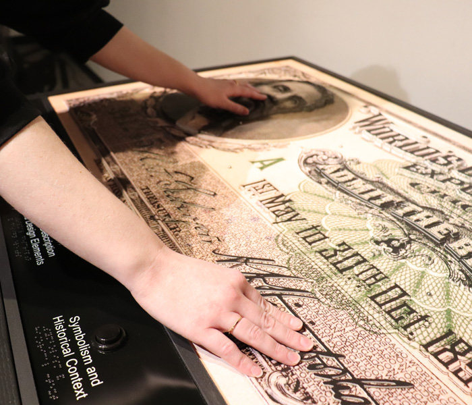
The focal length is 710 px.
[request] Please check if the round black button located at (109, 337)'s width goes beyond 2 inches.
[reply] no
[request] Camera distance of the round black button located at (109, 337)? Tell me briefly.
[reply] The camera is separated from the round black button located at (109, 337) by 25.1 inches.
